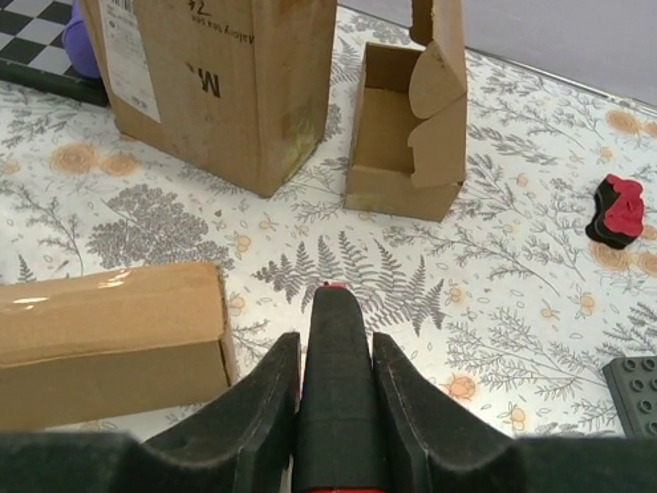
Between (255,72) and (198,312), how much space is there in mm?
175

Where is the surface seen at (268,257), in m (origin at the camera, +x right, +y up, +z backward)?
(-0.049, -0.009, -0.435)

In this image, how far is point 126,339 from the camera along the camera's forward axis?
27.9 centimetres

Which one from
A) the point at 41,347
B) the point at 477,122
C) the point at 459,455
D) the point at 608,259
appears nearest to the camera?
the point at 459,455

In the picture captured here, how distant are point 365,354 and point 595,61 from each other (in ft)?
2.07

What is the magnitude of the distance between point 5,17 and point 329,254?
0.43 m

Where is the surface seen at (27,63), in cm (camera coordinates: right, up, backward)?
(-29.1, 17.6, -51.9)

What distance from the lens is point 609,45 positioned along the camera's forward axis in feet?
1.99

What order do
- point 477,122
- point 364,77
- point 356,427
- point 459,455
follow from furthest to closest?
point 477,122, point 364,77, point 356,427, point 459,455

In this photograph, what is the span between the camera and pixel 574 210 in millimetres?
501

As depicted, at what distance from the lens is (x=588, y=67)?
632mm

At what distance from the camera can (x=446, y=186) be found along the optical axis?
1.429 feet

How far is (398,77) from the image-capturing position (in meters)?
0.56

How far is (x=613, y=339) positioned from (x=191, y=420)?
42.4 cm

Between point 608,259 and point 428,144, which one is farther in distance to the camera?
point 608,259

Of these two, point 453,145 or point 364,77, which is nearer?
point 453,145

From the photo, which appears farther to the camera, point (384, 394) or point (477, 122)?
point (477, 122)

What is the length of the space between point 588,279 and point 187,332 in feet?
1.15

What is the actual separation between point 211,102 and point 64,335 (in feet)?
0.70

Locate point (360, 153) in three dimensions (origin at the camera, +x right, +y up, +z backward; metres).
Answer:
(0.031, 0.090, -0.513)

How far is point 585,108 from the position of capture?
1.967 feet

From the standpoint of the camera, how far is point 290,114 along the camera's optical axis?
0.43m

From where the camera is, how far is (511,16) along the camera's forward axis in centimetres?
62.8
